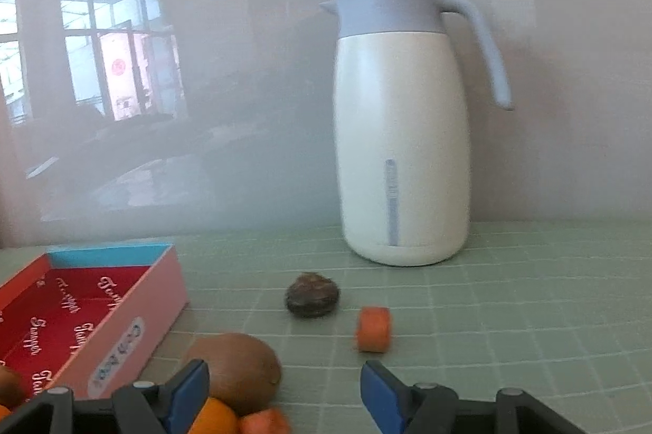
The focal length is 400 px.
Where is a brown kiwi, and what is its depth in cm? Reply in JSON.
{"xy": [246, 372], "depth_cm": 21.1}
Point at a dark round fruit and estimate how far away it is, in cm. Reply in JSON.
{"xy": [313, 296], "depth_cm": 30.1}
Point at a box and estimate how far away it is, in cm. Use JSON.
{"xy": [82, 317], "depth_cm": 35.1}
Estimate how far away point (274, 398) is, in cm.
23.9
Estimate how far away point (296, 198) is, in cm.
48.7
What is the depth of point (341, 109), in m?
0.331
